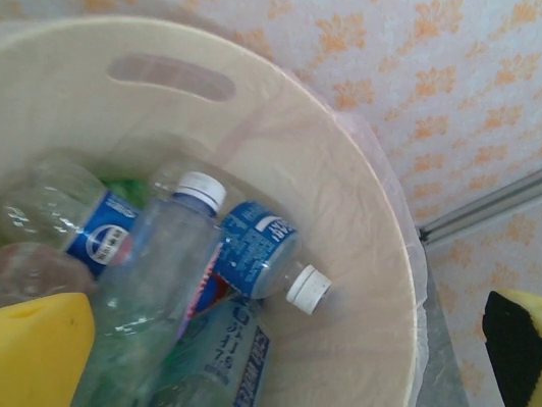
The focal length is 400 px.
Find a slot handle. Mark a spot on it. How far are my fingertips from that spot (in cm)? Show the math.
Where the fingertips would meet: at (285, 311), depth ≈ 9.4 cm
Slot handle: at (171, 78), depth ≈ 28.0 cm
Ahead = object depth - fingertip depth = 28.0 - 9.4 = 18.6 cm
Right of the fingertips ≈ -7.7 cm
Down from the fingertips ≈ -9.4 cm
Distance = sqrt(ahead^2 + right^2 + down^2) = sqrt(18.6^2 + (-7.7)^2 + (-9.4)^2) = 22.2 cm
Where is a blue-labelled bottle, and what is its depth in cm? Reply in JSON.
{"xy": [260, 259], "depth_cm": 28.0}
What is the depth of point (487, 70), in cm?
45.7
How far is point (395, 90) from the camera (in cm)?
47.2
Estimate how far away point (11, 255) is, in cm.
22.3
